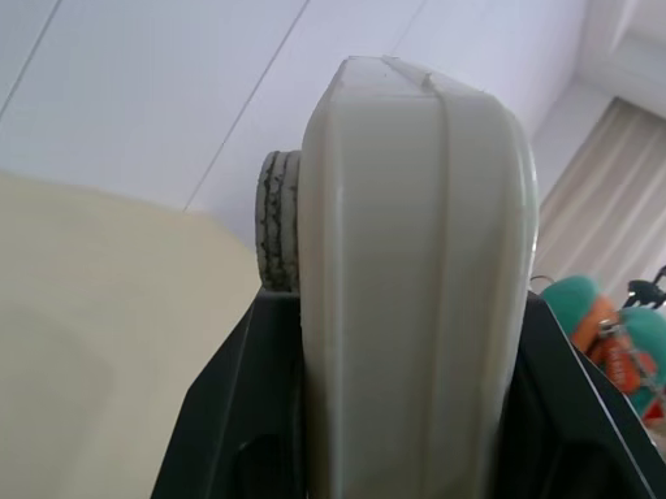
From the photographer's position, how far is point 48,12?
1.474 feet

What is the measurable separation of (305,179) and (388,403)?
0.095ft

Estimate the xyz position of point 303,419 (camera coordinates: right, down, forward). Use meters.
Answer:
(-0.004, 0.021, 0.064)

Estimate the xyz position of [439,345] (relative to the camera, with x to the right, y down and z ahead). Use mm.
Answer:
(13, 11, 60)

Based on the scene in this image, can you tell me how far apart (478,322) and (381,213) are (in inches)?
0.68

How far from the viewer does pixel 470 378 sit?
2.40 inches

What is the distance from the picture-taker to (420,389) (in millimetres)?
61

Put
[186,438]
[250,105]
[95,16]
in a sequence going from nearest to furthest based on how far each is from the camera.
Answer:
[186,438], [95,16], [250,105]

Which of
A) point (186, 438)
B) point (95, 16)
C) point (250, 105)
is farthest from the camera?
point (250, 105)

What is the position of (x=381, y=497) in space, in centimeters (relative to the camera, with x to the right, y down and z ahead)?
(0.6, 3.2, 6.5)

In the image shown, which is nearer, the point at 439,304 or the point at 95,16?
the point at 439,304

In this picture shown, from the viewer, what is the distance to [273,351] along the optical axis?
6.6cm

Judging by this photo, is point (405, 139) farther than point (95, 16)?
No

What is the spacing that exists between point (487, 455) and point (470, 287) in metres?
0.022

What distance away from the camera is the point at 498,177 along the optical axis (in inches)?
2.34

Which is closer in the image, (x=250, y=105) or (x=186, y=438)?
(x=186, y=438)

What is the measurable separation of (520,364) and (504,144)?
1.08 inches

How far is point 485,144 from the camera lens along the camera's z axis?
60mm

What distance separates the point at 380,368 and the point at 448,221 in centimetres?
1.9

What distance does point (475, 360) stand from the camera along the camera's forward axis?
0.060 meters

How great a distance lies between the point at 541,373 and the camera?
0.200ft

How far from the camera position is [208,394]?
6.1cm
